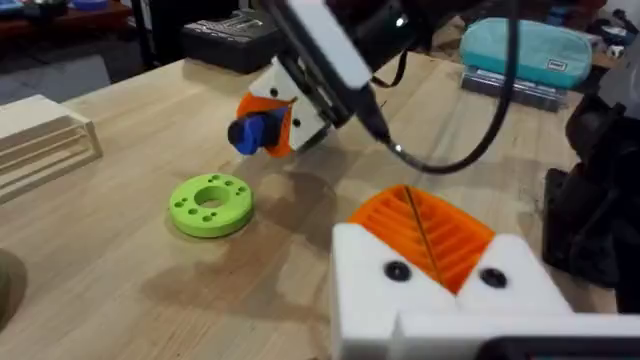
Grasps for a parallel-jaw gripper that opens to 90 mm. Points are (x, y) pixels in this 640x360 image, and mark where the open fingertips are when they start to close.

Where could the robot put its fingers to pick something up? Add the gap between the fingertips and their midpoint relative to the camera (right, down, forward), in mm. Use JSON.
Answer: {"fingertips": [[212, 206], [219, 249]], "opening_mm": 66, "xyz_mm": [-107, 45, 385]}

